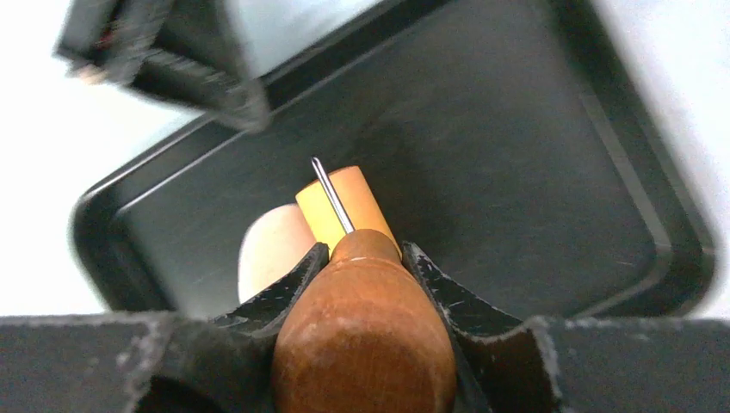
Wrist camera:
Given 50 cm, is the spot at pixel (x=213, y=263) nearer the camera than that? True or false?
true

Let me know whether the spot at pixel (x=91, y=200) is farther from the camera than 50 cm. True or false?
false

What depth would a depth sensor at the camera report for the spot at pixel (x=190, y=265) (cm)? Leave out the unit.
25.2

